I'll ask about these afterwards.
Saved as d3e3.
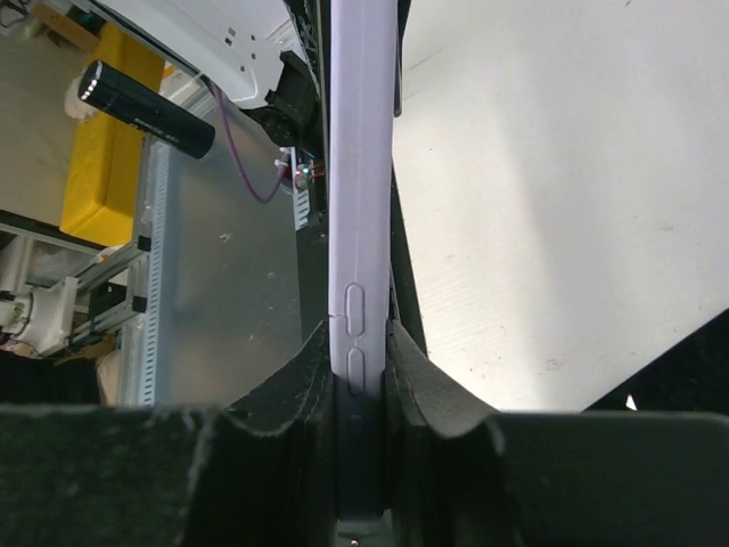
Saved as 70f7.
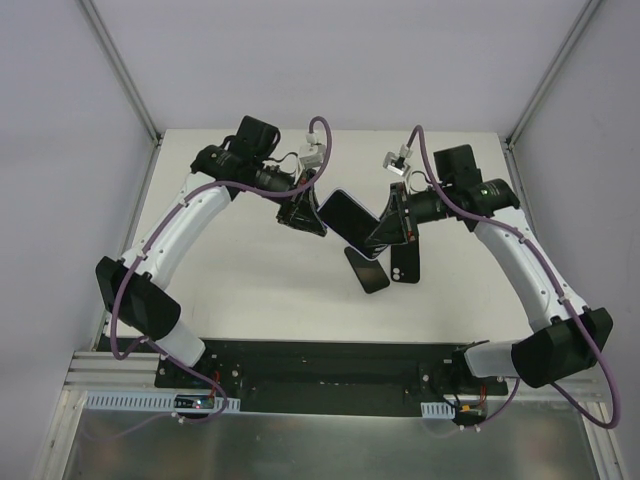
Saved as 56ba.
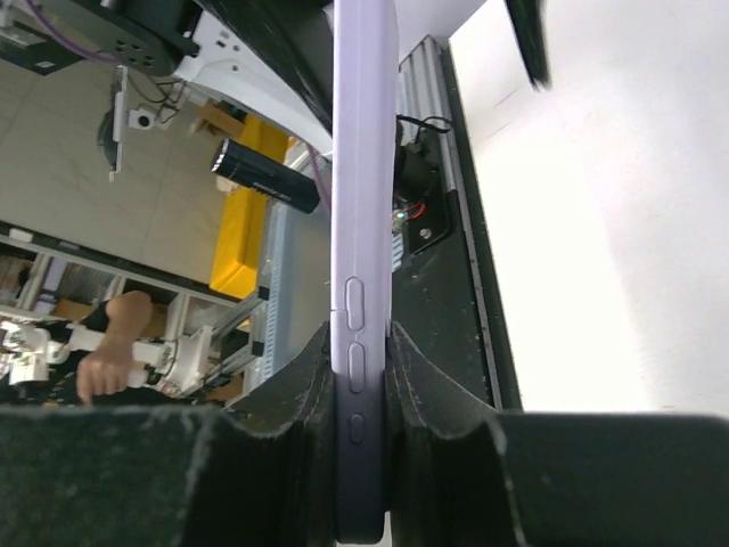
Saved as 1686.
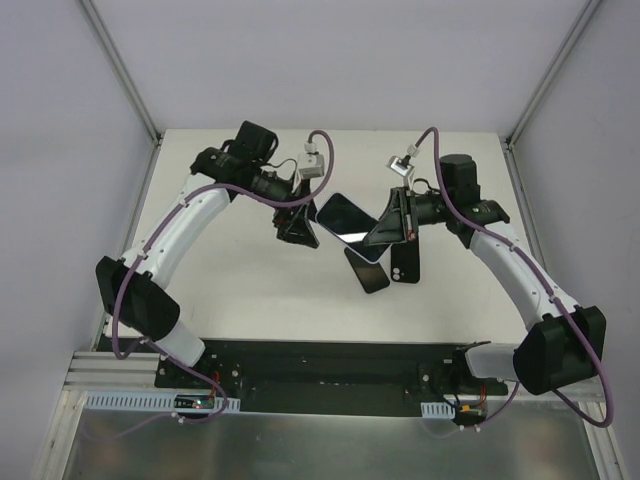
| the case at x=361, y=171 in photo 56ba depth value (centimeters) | 9 |
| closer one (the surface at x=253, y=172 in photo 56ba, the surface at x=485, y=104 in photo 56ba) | surface at x=485, y=104 in photo 56ba |
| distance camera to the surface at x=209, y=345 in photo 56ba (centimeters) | 105 |
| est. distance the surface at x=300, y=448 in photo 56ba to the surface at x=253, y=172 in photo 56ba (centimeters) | 78 |
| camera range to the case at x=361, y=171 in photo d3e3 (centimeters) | 9 |
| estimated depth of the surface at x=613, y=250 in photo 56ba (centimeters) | 37 |
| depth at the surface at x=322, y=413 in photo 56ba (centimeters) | 7 |
